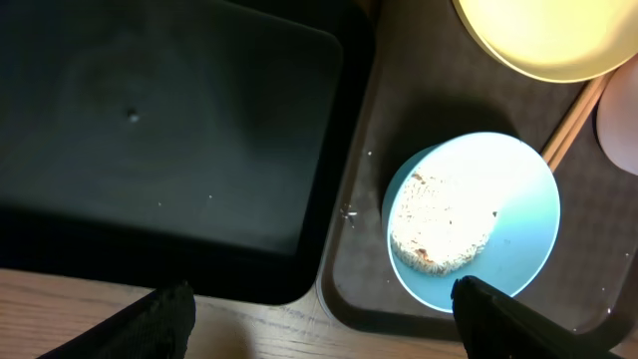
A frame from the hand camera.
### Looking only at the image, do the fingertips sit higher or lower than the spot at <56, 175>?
lower

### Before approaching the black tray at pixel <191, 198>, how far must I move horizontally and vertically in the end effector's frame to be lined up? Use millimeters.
88 millimetres to the left, then 37 millimetres down

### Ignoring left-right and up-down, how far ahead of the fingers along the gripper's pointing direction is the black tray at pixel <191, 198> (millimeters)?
122 millimetres

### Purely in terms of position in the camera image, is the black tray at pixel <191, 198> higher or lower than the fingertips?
higher

